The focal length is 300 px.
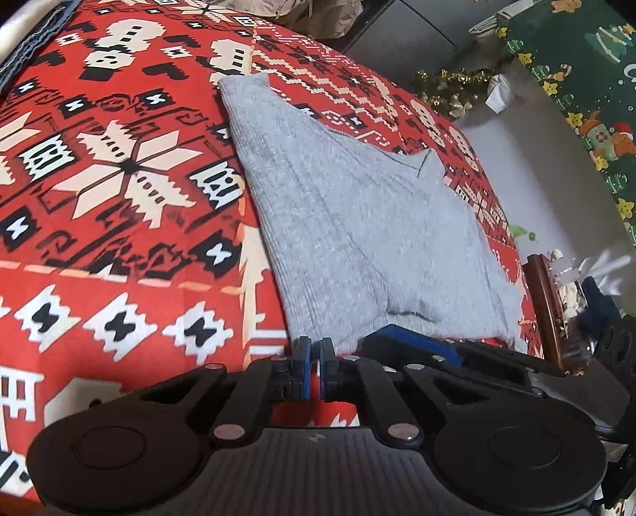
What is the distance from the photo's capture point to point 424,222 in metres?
0.291

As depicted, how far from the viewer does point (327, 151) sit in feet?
0.776

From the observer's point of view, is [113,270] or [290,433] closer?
[290,433]

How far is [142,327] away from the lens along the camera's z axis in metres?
0.131

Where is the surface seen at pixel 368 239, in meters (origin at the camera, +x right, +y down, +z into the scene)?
(0.041, -0.030, 0.235)

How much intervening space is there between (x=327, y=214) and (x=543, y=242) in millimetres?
1177

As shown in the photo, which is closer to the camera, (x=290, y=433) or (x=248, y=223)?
(x=290, y=433)

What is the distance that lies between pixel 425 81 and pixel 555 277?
45.77 inches

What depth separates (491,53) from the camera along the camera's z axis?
97.8 cm

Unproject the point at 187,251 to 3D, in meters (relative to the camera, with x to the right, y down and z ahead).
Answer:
(-0.075, -0.014, 0.159)

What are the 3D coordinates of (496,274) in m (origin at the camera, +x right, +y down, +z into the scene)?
(0.265, -0.004, 0.379)

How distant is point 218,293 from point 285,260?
0.047 meters

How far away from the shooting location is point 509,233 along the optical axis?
1.664 feet

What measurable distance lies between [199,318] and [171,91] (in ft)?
0.624

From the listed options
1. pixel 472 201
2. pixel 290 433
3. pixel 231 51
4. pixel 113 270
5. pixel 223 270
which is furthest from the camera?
pixel 472 201

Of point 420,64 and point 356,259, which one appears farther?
point 420,64

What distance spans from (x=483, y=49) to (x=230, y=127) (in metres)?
1.643

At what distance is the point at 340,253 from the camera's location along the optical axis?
21.1 cm

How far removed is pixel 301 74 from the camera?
0.304 m

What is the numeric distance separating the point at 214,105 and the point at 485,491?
0.278 m

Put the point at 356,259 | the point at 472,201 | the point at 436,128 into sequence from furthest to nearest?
the point at 436,128 → the point at 472,201 → the point at 356,259

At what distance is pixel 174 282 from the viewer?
0.149 m

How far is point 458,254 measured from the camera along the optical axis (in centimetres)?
31.5
